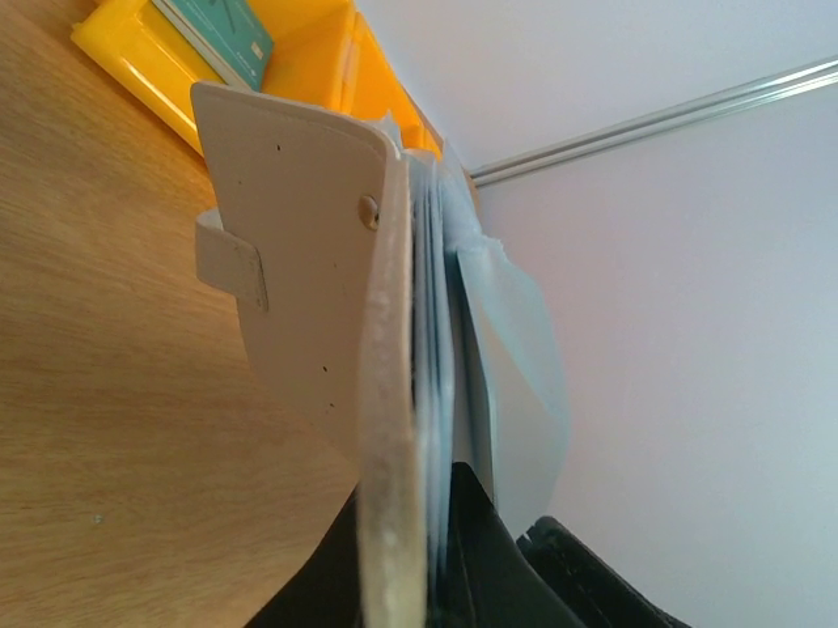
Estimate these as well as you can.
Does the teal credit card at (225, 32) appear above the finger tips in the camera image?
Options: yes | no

yes

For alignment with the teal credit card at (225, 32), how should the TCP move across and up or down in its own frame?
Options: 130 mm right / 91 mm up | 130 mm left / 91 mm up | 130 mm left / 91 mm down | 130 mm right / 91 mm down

130 mm left / 91 mm up

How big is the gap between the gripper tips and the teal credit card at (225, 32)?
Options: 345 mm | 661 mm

345 mm

